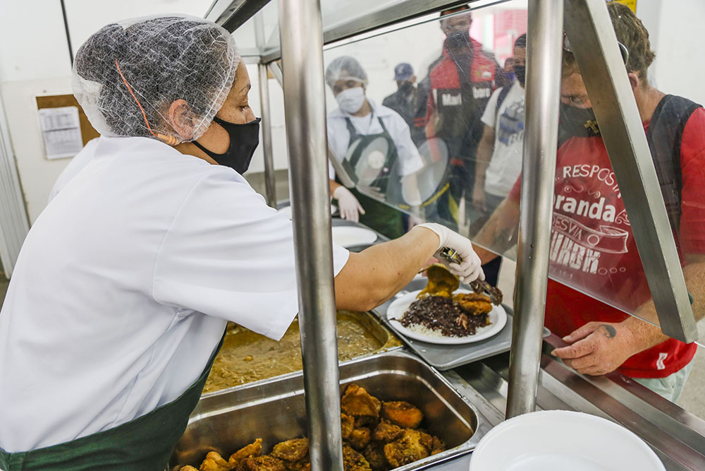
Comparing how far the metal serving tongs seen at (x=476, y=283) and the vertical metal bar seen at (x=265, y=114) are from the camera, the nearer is the metal serving tongs.
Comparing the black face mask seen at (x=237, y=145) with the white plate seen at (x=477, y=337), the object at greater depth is the white plate.
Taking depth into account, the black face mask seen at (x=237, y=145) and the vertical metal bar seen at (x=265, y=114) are 1068 mm apart.
